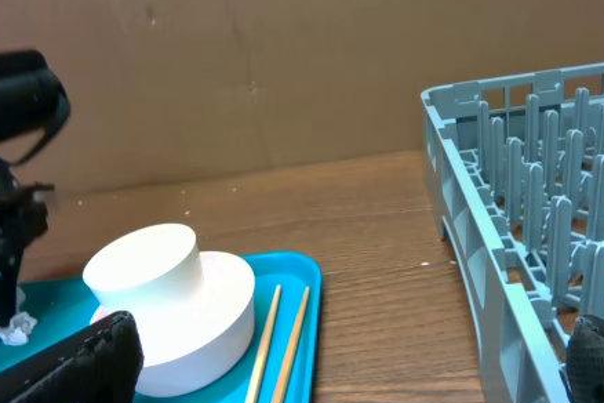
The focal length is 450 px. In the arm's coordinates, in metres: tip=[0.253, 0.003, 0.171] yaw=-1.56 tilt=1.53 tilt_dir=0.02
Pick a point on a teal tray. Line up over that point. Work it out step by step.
Teal tray: pixel (62, 304)
Where the gripper would land: below the image
Gap right in the image ≈ -0.313 m
Gap up in the image ≈ 0.251 m
Image right, in the arm's axes = (cos(yaw), sin(yaw)) = (cos(-1.56), sin(-1.56)) = (0.011, -1.000)
Image up, in the arm's axes = (-sin(yaw), cos(yaw)) = (1.000, 0.011)
Move = gap right × image right + gap up × image up = -0.313 × (0.011, -1.000) + 0.251 × (1.000, 0.011) = (0.248, 0.316) m
New position = tip + move = (0.253, 0.003) + (0.248, 0.316) = (0.501, 0.319) m
Length of the move = √(0.248² + 0.316²) = 0.402 m
Lined up already (within 0.02 m)? 0.402 ≥ 0.02, so no
